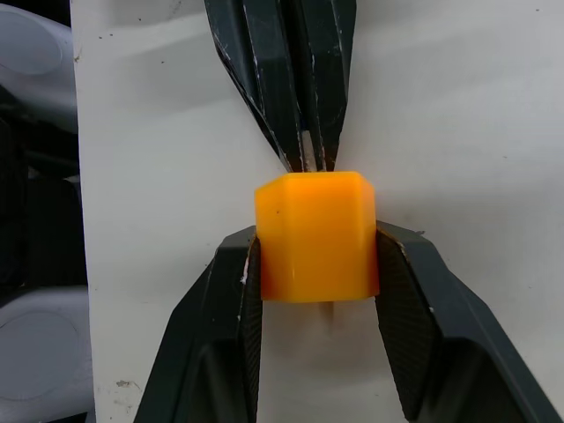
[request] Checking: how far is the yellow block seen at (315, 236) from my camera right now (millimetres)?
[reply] Close to 78 millimetres.
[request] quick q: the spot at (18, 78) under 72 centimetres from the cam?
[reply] Yes
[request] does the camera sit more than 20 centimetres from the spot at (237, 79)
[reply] No
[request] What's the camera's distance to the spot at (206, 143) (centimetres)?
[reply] It's 11.1 centimetres away.
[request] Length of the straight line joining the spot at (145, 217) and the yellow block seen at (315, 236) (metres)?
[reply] Somewhere around 0.060 metres.
